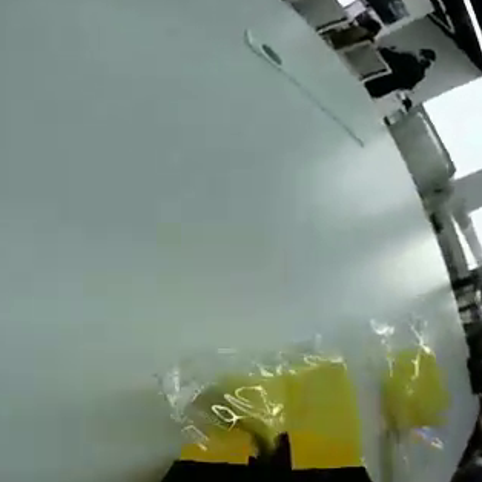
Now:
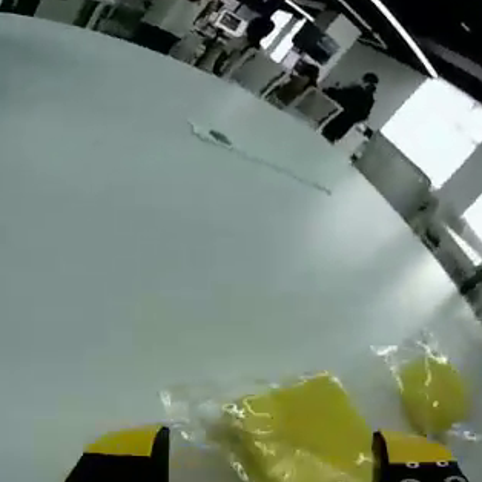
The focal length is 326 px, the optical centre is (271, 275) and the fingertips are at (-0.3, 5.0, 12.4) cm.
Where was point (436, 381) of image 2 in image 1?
[422, 377]
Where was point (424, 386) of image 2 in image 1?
[410, 380]
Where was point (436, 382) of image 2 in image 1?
[422, 379]
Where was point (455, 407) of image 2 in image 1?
[430, 409]
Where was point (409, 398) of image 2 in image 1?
[392, 387]
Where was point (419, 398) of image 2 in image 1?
[400, 389]
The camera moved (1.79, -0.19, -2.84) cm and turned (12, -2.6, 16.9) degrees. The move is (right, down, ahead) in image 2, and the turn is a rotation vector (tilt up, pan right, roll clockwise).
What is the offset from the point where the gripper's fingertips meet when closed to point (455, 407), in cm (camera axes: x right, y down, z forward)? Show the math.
Match in image 1: (430, 409)
Lens distortion: too large to triangulate
Depth ≈ 26.2 cm
Right of the camera ≈ 17.9 cm
Down from the camera ≈ 12.8 cm
From the fingertips = (right, down, depth) - fingertips = (17.9, 12.8, 26.2) - (-0.3, 5.0, 12.4) = (18.2, 7.8, 13.8) cm
Between the fingers? no
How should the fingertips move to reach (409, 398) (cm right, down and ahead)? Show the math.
Match in image 1: (392, 387)
Lens distortion: too large to triangulate
Depth ≈ 25.7 cm
Right of the camera ≈ 12.3 cm
Down from the camera ≈ 10.9 cm
From the fingertips = (right, down, depth) - fingertips = (12.3, 10.9, 25.7) - (-0.3, 5.0, 12.4) = (12.6, 5.9, 13.3) cm
Between the fingers? no
